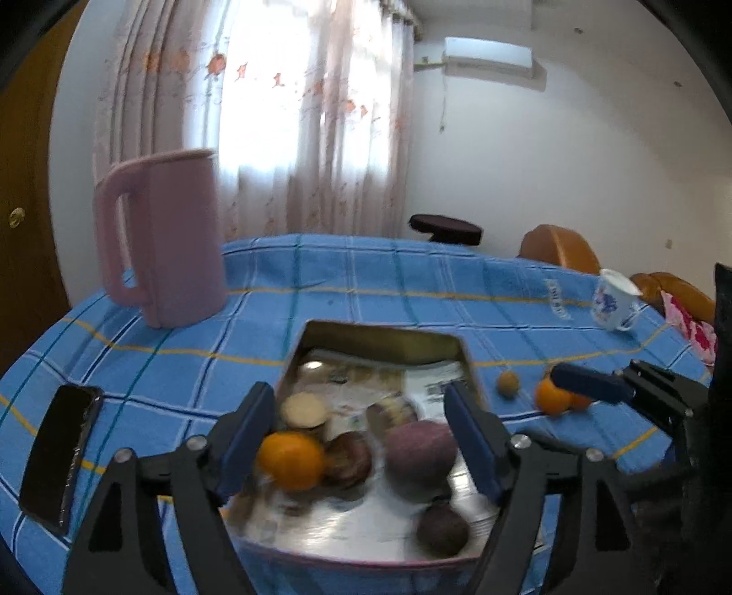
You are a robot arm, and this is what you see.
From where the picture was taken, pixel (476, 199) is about 7.3 feet away.
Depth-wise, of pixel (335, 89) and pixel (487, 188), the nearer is pixel (335, 89).
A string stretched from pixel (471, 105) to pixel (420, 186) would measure 3.2 feet.
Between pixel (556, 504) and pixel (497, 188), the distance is 8.4 feet.
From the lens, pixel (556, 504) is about 0.4 feet away.
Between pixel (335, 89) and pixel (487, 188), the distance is 5.3 feet.
